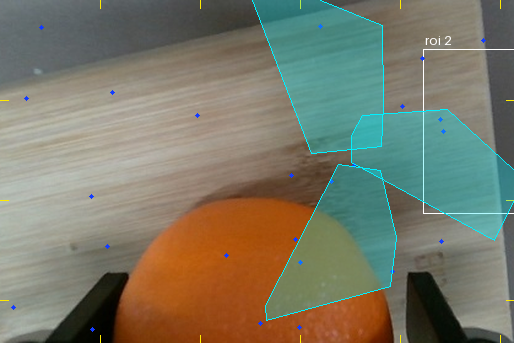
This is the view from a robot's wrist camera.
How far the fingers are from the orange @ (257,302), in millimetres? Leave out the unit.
57
